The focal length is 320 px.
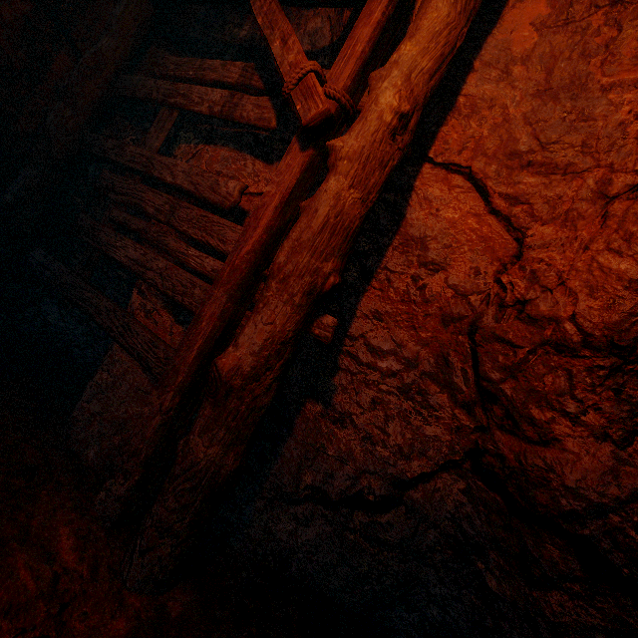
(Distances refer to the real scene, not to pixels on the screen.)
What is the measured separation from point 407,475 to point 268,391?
1.20 metres

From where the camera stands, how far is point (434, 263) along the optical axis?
7.19 feet

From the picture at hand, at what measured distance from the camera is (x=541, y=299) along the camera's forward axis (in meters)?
1.84

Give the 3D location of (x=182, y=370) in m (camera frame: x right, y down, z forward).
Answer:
(-0.85, 0.32, 1.99)

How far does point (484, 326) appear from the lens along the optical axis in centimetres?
204

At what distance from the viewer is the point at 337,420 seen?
243cm

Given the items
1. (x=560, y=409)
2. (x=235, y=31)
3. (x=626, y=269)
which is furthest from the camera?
(x=235, y=31)

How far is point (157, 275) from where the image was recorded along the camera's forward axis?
2.55 m

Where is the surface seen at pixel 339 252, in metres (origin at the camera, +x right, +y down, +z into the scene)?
(0.11, -0.37, 1.77)

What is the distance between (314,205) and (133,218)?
6.54 ft

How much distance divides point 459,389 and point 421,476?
2.19 ft

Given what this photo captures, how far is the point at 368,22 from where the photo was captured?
77.8 inches

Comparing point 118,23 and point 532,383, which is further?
point 118,23

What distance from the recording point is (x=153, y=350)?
2.37m

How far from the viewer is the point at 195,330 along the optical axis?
6.56 feet

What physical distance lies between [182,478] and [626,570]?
2.32 m

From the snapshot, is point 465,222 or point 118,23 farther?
point 118,23

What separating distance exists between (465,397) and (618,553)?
1004 mm

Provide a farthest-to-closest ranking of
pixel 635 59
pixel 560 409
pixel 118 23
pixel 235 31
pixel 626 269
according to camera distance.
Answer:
pixel 235 31
pixel 118 23
pixel 635 59
pixel 560 409
pixel 626 269

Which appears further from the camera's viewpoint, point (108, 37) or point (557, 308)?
point (108, 37)

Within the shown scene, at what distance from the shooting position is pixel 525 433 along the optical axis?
1809mm

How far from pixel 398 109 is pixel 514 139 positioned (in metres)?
0.97

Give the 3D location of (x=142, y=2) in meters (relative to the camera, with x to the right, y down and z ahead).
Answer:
(-1.85, -3.31, 3.34)
